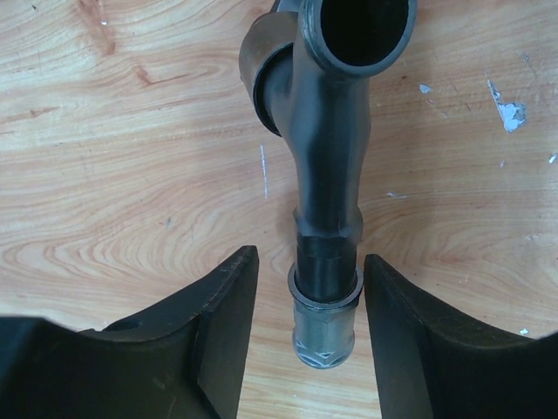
**Ranking point (138,32) and point (365,99) by distance from the camera, which comes out farther?**
I think point (138,32).

**Depth reading at point (273,116)?**
The depth is 101 mm.

**Find the depth of point (40,236).**
Around 242 mm.

